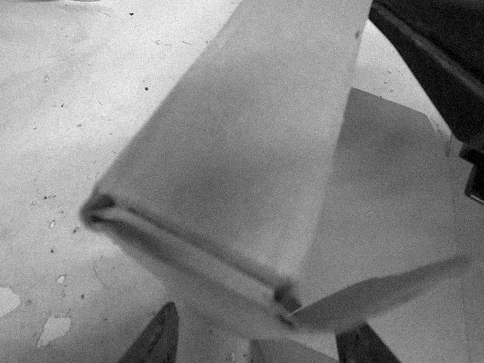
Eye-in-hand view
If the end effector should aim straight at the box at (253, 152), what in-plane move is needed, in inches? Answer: 0.0 inches right and 2.5 inches up in the gripper frame.
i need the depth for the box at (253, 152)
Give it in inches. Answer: Estimated at 2.4 inches.
